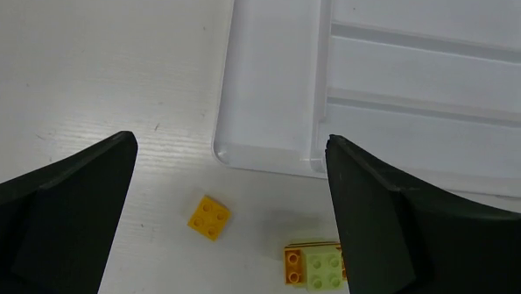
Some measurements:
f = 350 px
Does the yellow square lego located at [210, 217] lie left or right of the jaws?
left
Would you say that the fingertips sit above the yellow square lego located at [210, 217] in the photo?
yes
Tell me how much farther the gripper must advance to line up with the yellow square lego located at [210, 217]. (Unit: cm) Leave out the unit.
4.3
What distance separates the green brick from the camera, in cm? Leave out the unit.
29.8
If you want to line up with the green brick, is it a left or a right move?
right
